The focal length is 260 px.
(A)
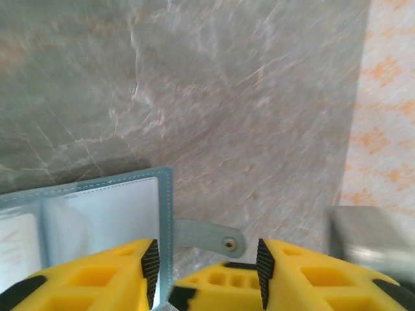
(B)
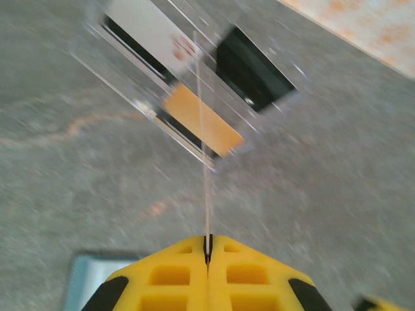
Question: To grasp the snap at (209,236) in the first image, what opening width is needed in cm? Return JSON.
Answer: {"estimate_cm": 2.0}

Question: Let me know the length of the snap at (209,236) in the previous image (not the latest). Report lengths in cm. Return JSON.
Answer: {"estimate_cm": 5.4}

